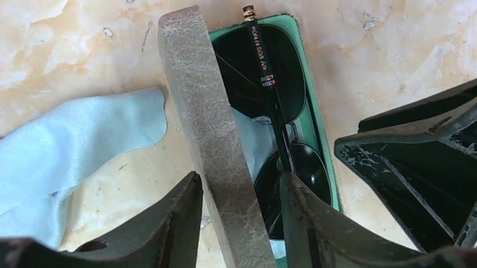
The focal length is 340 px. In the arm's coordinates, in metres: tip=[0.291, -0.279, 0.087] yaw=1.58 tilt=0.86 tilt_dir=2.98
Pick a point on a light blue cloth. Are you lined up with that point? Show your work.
Light blue cloth: pixel (16, 180)
Spot straight below the gripper: (242, 181)
Offset right in the image ≈ -0.118 m
Offset up in the image ≈ -0.005 m
Image right, in the arm's axes = (cos(yaw), sin(yaw)) = (cos(1.58), sin(1.58)) = (-0.009, 1.000)
Image up, in the arm's axes = (-sin(yaw), cos(yaw)) = (-1.000, -0.009)
Move = offset right × image right + offset up × image up = -0.118 × (-0.009, 1.000) + (-0.005) × (-1.000, -0.009) = (0.006, -0.118) m
New position = tip + move = (0.291, -0.279) + (0.006, -0.118) = (0.297, -0.397) m
Distance to move = √(0.006² + (-0.118)²) = 0.118 m
Lined up (within 0.02 m)? 0.118 ≥ 0.02, so no
